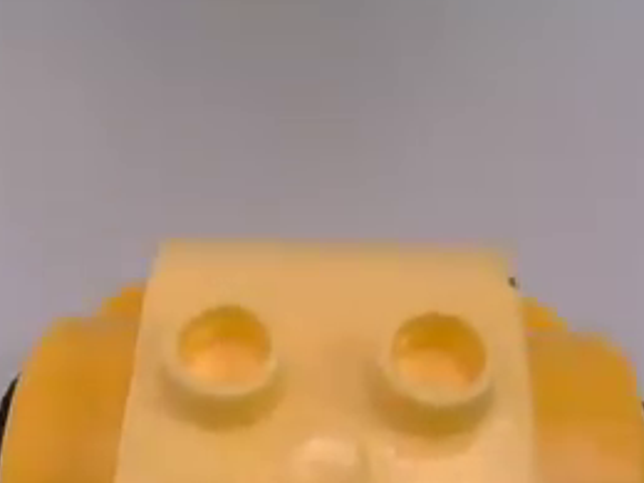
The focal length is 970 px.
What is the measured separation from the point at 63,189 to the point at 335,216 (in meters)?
0.039

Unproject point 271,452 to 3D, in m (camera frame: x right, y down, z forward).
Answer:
(-0.004, 0.015, 0.069)

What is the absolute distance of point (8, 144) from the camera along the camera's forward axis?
0.144 metres

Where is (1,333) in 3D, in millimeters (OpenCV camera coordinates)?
(-41, 12, 122)

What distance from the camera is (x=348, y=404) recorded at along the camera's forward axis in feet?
0.237

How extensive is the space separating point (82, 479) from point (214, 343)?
15 millimetres

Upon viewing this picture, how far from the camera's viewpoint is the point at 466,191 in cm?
14.1

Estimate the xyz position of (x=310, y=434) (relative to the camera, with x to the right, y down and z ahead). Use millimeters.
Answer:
(-1, 14, 70)

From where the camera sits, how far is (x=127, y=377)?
0.081 meters

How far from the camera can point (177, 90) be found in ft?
0.499

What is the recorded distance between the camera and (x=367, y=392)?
0.240ft

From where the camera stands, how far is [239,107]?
5.91 inches

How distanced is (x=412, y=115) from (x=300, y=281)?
7.6 centimetres

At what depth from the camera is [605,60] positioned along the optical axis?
161mm

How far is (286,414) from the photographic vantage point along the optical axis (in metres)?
0.072

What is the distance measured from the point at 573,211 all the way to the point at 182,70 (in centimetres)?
6.5

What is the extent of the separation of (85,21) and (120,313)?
87 millimetres

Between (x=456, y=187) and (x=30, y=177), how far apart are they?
2.43 inches
